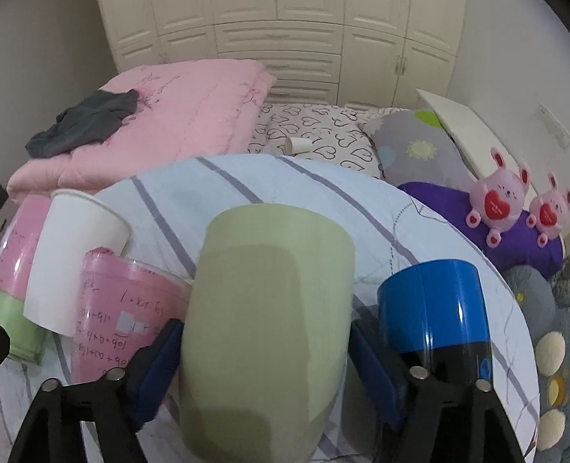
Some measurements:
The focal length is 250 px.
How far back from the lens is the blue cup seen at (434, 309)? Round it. 9 cm
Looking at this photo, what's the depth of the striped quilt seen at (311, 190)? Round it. 21 cm
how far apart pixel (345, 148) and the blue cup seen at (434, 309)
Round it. 97 cm
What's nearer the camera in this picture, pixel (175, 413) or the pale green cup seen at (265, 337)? the pale green cup seen at (265, 337)
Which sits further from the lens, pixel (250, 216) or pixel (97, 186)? pixel (97, 186)
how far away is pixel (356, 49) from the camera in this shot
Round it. 125 cm
